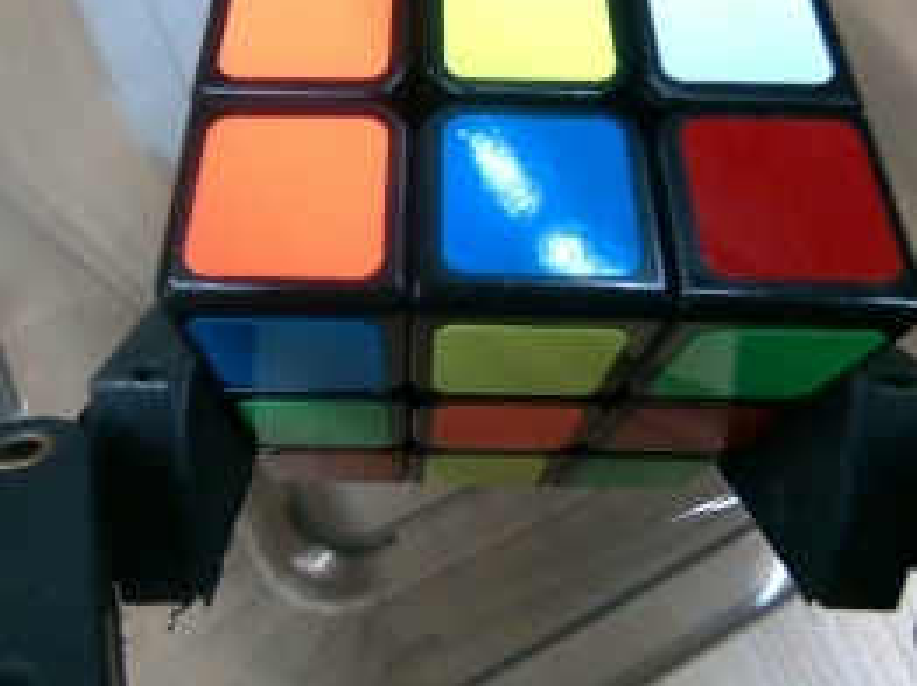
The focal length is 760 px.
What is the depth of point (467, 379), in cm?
7.2
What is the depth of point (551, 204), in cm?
6.3
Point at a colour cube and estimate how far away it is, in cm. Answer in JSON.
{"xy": [537, 257], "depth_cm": 6.1}
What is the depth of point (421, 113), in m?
0.07
